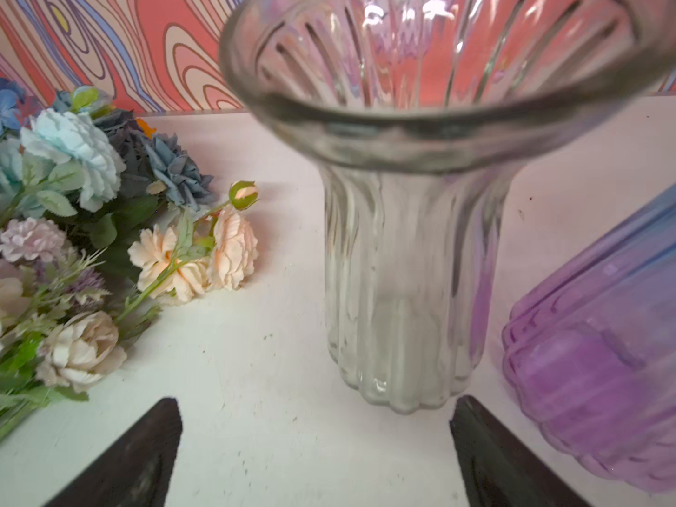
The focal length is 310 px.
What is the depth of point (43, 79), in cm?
55.5
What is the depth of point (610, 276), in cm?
12.9
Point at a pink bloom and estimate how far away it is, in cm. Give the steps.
Pixel: (31, 239)
Edge pixels: (30, 217), (31, 260)
Apparent size = √((31 − 30)² + (260 − 217)²) = 43 px
True size ≈ 3.2 cm
Distance from the camera = focal length × true size ÷ apparent size = 310 × 3.2 ÷ 43 = 23.1 cm
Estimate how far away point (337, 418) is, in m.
0.217
